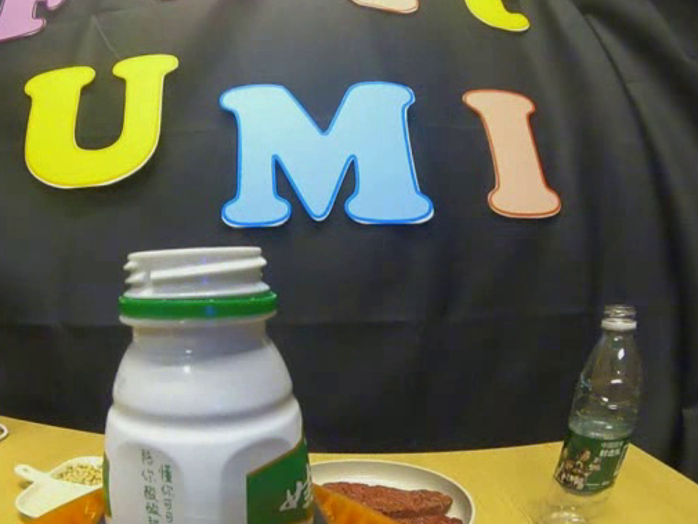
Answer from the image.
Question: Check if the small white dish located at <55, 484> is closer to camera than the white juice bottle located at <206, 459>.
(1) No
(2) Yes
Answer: 1

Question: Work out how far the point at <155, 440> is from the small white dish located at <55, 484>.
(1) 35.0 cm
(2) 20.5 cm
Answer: 1

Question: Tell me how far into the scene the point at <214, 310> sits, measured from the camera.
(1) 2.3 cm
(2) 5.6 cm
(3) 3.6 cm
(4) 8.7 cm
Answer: 4

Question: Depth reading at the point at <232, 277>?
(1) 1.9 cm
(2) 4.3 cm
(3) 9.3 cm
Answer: 3

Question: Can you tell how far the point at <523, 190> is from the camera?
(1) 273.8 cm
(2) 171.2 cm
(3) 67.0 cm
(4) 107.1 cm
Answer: 3

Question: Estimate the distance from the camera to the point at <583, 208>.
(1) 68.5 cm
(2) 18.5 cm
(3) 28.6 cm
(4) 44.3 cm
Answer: 1

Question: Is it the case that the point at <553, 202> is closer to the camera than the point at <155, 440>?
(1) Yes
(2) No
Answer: 2

